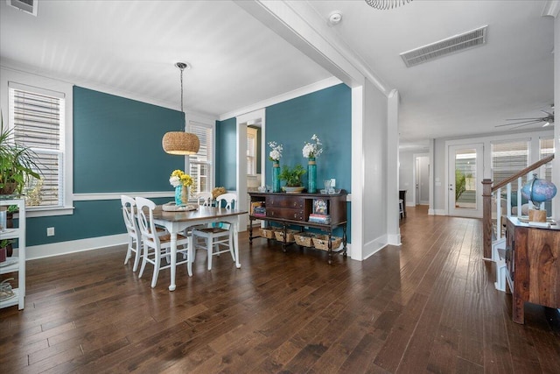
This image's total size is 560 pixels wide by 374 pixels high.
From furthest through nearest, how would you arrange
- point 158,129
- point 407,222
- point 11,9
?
point 407,222 → point 158,129 → point 11,9

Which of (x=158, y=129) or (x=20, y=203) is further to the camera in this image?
(x=158, y=129)

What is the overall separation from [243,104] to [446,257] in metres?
4.42

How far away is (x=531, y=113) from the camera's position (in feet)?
18.0

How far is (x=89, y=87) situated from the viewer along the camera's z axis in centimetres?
388

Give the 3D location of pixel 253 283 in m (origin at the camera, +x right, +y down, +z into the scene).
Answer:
(-0.28, 1.03, 2.56)

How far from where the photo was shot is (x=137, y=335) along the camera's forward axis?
66.1 inches

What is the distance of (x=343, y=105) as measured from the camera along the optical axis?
3.61 metres

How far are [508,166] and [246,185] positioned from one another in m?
7.79

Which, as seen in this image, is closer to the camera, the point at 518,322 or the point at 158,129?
the point at 518,322

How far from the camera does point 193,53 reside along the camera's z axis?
299cm

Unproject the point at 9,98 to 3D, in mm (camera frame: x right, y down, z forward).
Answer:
(-3699, -1207, 3279)

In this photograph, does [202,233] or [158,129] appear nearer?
[202,233]

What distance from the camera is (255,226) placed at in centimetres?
600

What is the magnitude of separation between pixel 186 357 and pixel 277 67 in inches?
130

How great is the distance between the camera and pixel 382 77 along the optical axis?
3656 mm

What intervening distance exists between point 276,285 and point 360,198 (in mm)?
1678

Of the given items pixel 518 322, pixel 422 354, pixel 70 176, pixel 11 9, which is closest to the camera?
pixel 422 354

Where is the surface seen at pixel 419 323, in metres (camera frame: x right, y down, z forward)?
(1.06, 1.04, 1.83)

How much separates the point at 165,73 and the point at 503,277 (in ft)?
15.8

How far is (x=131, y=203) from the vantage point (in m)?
2.69

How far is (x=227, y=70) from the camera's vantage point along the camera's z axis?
11.3 feet

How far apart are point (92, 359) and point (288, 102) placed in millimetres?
4082
